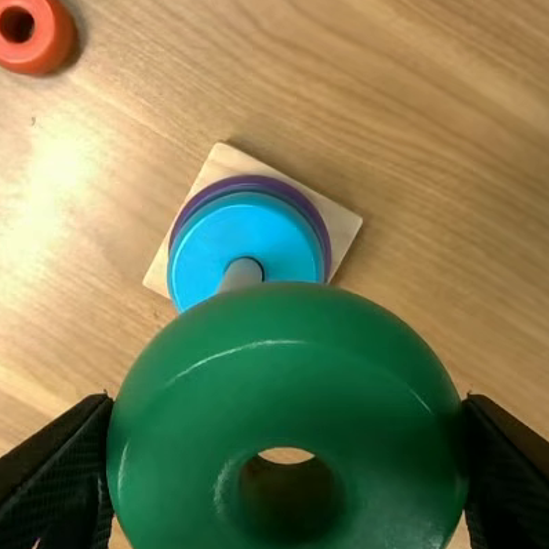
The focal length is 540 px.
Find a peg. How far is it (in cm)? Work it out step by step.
Position in the image: (243, 273)
Edge pixels: (223, 276), (261, 269)
Size in pixels = sqrt((261 - 223)^2 + (276 - 269)^2) = 39 px
Real size ≈ 1.5 cm
Distance from the camera = focal length * real size / size in pixels = 540 * 1.5 / 39 = 20.8 cm
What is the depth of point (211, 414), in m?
0.08
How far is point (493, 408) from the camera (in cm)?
8.5
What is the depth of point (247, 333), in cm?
7.9
